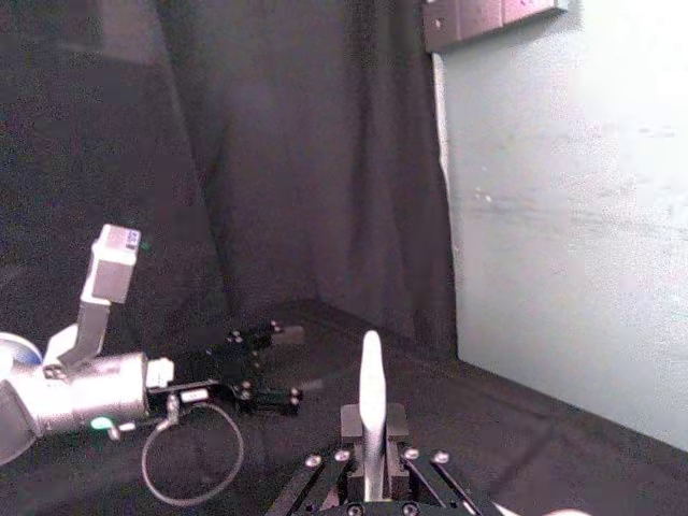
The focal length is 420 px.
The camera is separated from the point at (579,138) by 682 mm.
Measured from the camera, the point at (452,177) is 910 mm away.
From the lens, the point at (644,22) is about 580 mm away.
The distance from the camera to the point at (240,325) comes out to 828 mm.
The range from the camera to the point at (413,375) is 567 mm.
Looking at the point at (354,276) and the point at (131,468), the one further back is the point at (354,276).
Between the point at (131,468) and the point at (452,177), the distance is 764 mm.
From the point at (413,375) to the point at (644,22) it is 581 mm.
